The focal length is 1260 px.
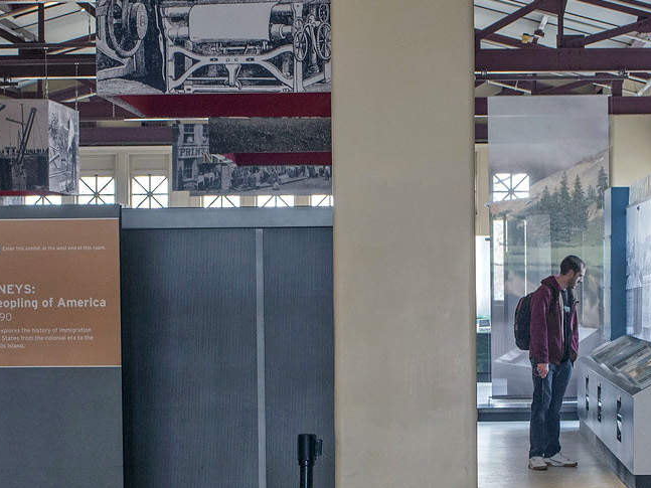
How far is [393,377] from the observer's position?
4.75 m

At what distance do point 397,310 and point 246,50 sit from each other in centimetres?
287

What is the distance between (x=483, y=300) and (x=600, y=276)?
12.3m

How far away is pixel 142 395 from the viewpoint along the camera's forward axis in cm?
600

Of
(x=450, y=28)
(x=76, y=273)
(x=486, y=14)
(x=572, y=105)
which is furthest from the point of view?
(x=486, y=14)

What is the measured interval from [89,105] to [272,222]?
18.2m

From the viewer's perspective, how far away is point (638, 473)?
881 cm

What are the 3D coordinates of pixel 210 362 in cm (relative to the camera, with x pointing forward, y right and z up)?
(598, -53, -55)

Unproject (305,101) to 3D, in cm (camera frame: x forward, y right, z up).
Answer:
(743, -11, 84)

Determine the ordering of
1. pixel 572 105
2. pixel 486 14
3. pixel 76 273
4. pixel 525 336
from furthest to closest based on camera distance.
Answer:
pixel 486 14 → pixel 572 105 → pixel 525 336 → pixel 76 273

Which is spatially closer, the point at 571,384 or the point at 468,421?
the point at 468,421

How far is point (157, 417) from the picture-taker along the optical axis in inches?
236

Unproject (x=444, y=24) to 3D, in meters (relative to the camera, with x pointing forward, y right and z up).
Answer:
(4.69, 0.45, 0.82)

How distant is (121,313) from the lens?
18.8 feet

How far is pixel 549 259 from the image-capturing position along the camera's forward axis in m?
12.6

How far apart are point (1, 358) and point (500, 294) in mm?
8391

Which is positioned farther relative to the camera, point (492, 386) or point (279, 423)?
point (492, 386)

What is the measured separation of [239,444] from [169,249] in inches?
38.1

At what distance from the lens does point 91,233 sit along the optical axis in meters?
5.50

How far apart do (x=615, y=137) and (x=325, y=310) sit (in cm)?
2076

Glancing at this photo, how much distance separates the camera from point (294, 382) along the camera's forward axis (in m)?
5.95

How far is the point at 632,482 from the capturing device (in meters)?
8.94
